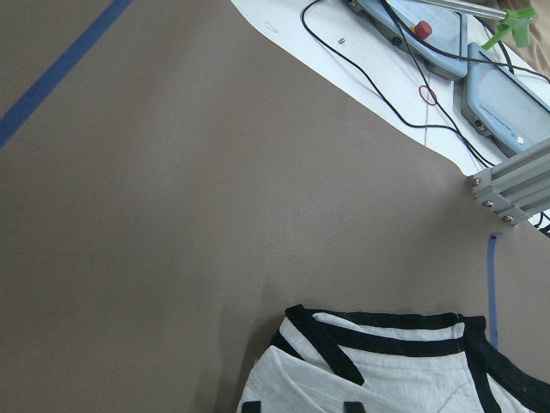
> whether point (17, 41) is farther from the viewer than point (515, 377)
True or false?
False
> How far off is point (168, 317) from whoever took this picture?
22 centimeters
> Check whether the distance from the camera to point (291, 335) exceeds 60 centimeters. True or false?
False
